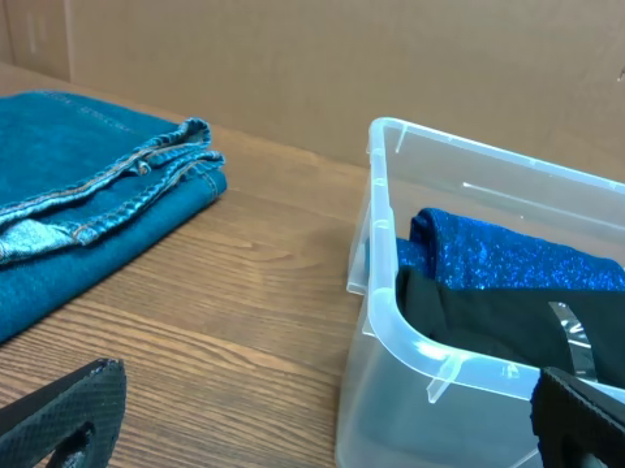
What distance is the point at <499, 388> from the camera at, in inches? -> approximately 6.0 inches
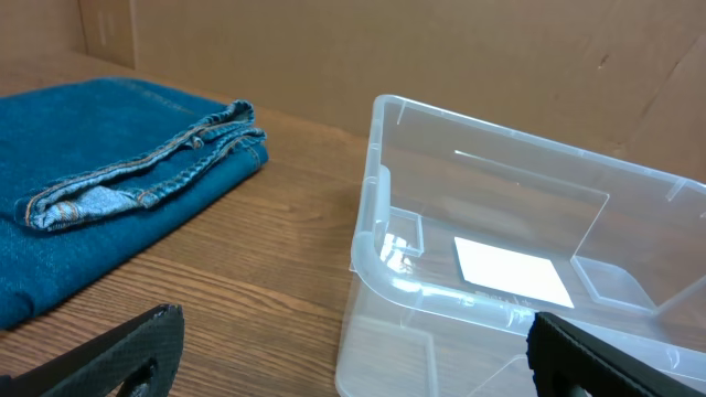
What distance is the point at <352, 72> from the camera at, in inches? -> approximately 22.7 inches
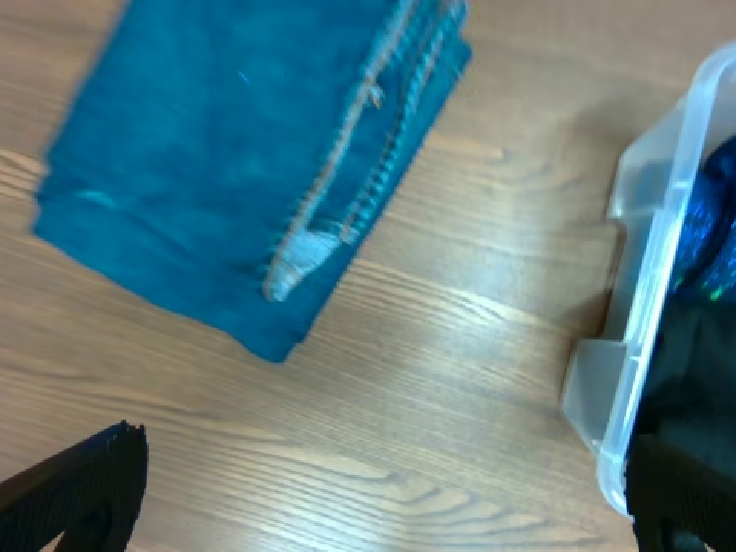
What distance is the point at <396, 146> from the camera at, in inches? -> approximately 15.1 inches
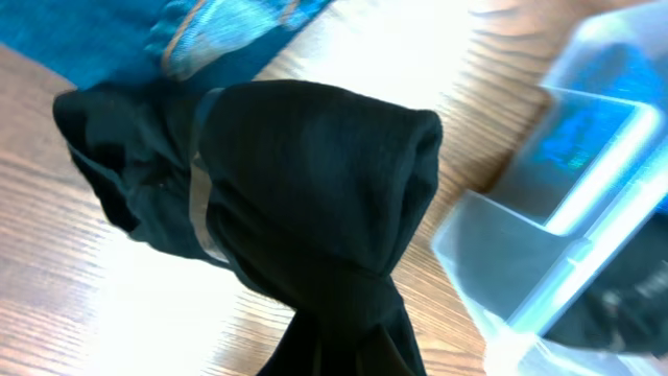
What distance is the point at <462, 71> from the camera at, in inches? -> approximately 10.3 inches
